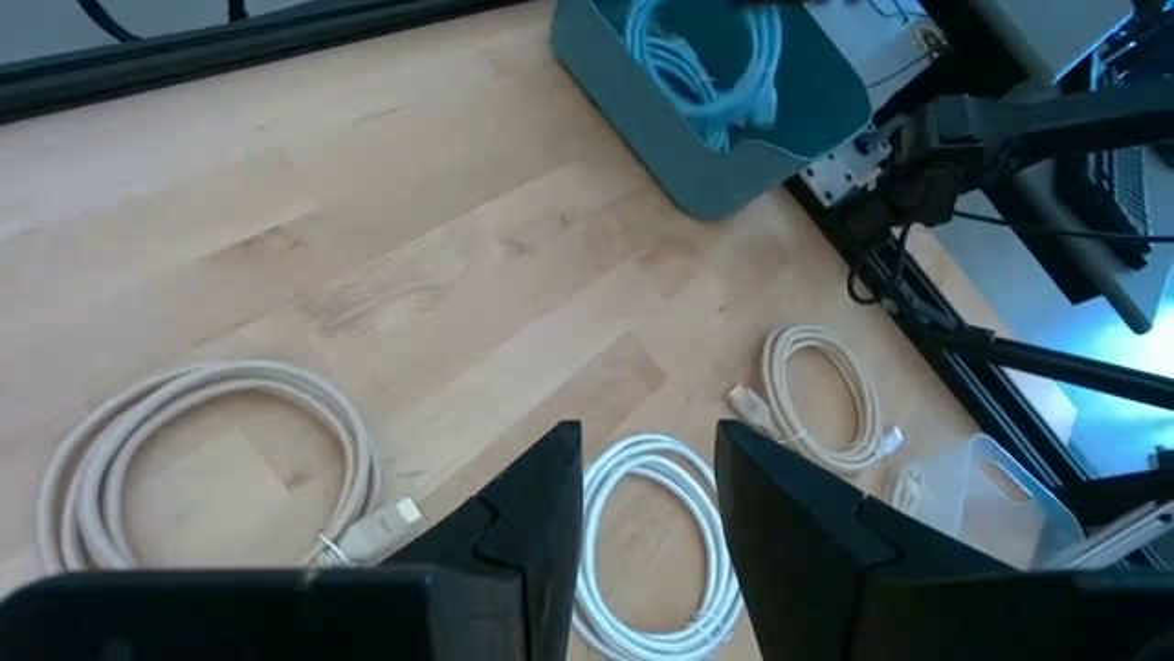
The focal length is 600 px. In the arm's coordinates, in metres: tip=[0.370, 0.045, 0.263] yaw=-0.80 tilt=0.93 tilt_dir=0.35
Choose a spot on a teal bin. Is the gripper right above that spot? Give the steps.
Teal bin: pixel (710, 180)
Where the gripper would land: (372, 571)
Gap right in the picture ≈ 0.207 m
Gap up in the picture ≈ 0.306 m
Picture right, in the arm's axes = (cos(yaw), sin(yaw)) = (cos(-0.80), sin(-0.80)) = (0.697, -0.717)
Picture up, in the arm's axes = (-sin(yaw), cos(yaw)) = (0.717, 0.697)
Move = gap right · picture right + gap up · picture up = 0.207 · (0.697, -0.717) + 0.306 · (0.717, 0.697) = (0.364, 0.065) m
New position = tip + move = (0.370, 0.045) + (0.364, 0.065) = (0.734, 0.110) m
Length of the move = √(0.364² + 0.065²) = 0.370 m
Lined up (within 0.02 m)? 0.370 ≥ 0.02, so no
